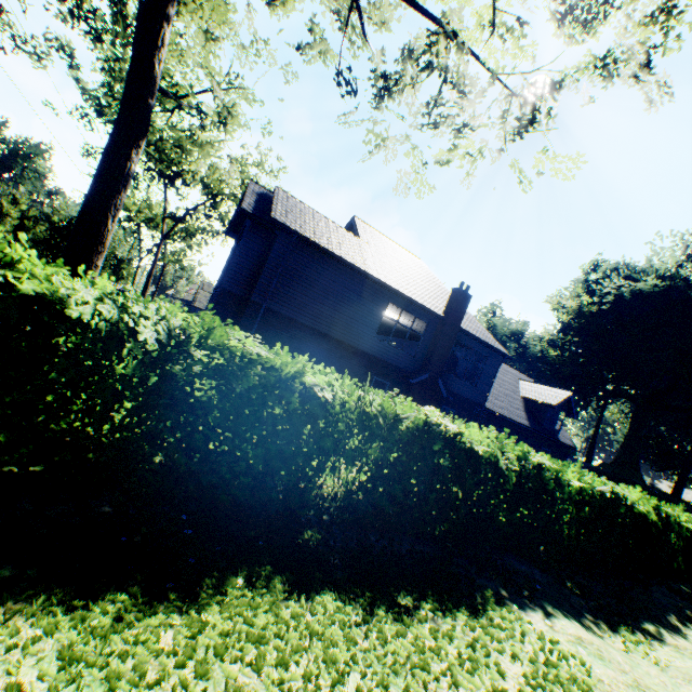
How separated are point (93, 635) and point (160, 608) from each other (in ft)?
1.76

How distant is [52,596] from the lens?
2801mm

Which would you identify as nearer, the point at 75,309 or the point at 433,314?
the point at 75,309

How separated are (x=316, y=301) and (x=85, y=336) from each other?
11.9 metres

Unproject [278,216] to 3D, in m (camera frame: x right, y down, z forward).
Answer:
(-2.84, -5.44, 14.55)

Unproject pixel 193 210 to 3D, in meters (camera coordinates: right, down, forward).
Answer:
(-15.42, -13.68, 34.88)

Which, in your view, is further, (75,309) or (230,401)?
(230,401)

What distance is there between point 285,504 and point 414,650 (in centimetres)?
255

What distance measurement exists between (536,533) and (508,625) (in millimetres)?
4016

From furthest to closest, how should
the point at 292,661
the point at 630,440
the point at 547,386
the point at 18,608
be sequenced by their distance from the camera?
the point at 630,440, the point at 547,386, the point at 292,661, the point at 18,608

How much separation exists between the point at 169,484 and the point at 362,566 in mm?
2974

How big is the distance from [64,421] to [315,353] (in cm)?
1098

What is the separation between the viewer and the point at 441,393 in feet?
61.6

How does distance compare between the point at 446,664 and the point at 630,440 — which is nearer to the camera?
the point at 446,664

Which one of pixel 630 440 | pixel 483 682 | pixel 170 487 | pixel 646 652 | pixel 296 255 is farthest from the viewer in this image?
pixel 630 440

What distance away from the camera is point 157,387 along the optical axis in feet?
15.8

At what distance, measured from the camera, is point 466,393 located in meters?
20.5

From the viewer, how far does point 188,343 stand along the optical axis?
4.89m

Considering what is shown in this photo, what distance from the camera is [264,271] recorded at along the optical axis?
574 inches

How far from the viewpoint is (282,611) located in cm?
346

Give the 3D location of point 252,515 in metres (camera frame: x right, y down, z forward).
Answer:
(-1.37, 2.48, 5.06)

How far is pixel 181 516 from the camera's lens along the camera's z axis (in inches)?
172

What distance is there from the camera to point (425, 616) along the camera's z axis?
4.29 metres
